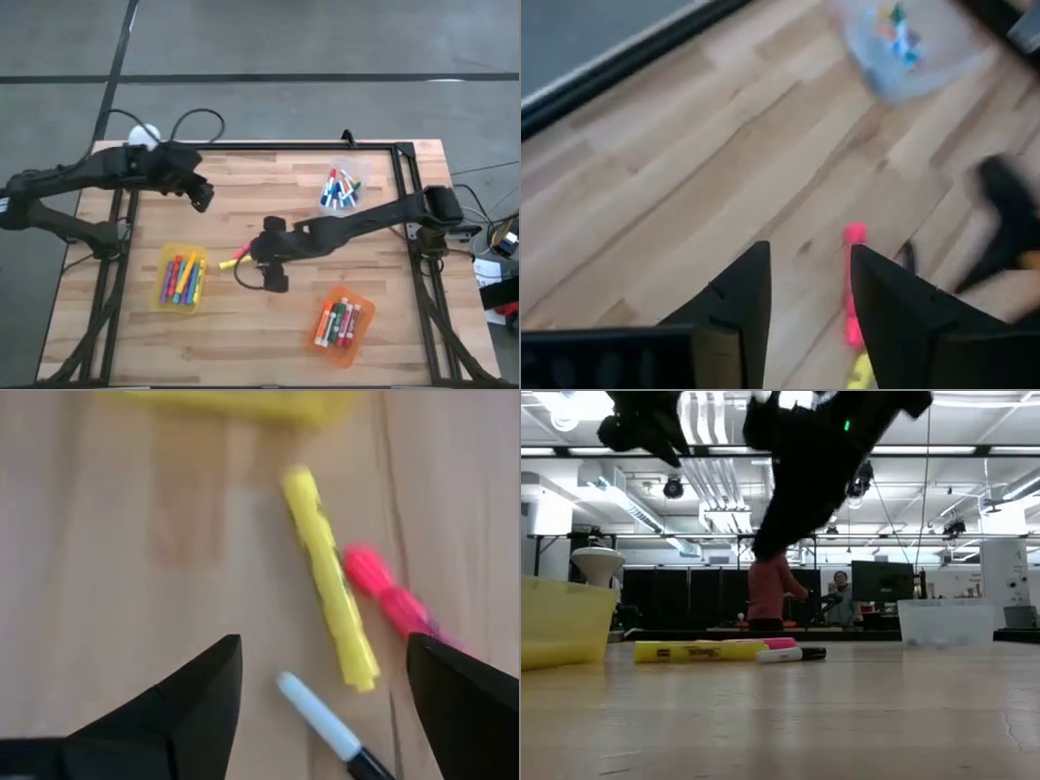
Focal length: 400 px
In the wrist camera view, aligning the jaws with the black cap near [377, 779] takes a move of 3 cm right and 9 cm down.
Measured from the camera, the black cap near [377, 779] is 18 cm away.
